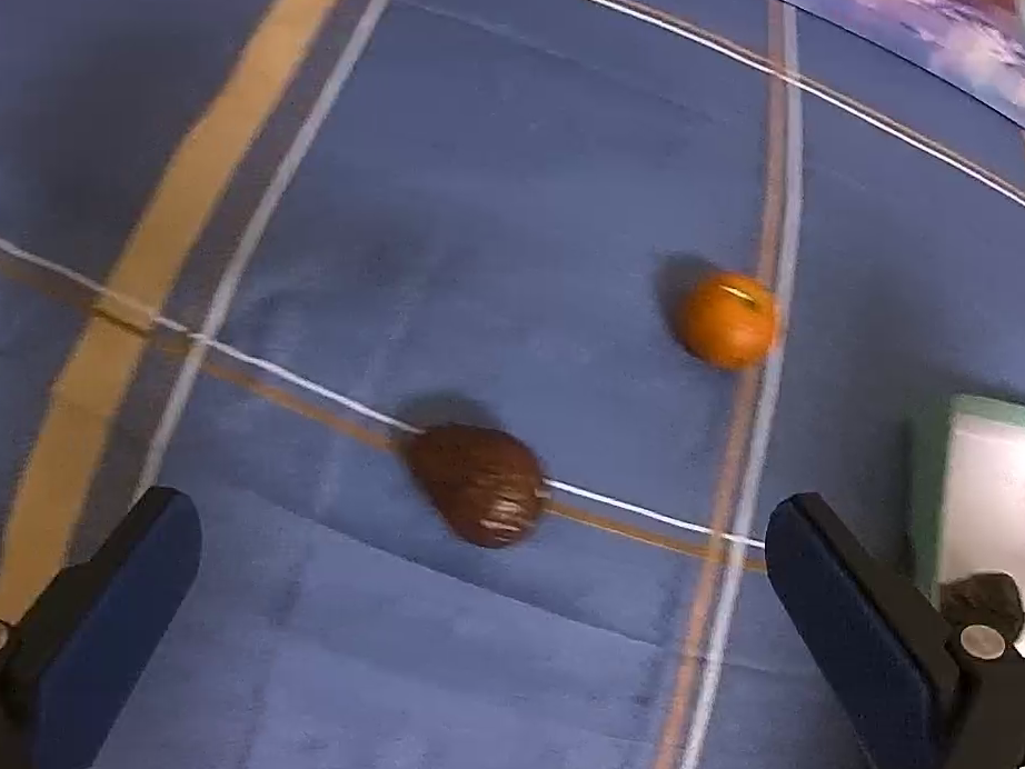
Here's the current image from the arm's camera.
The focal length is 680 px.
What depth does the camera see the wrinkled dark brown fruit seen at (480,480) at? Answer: 19.2 cm
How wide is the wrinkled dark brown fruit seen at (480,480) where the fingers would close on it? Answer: 3.2 cm
